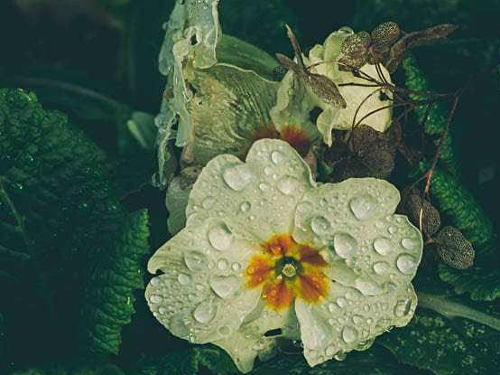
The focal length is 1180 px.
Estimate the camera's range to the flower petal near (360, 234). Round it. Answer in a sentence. Relative to the camera, the flower petal near (360, 234) sits at a depth of 15 centimeters.
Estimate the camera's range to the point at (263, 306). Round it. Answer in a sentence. Relative to the camera, the point at (263, 306) sits at a depth of 16 centimeters.
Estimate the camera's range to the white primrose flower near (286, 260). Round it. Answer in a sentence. Relative to the camera, the white primrose flower near (286, 260) sits at a depth of 16 centimeters.
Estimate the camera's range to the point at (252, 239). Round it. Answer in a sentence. Relative to the camera, the point at (252, 239) sits at a depth of 15 centimeters.
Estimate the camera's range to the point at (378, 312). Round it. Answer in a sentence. Relative to the camera, the point at (378, 312) sits at a depth of 15 centimeters.
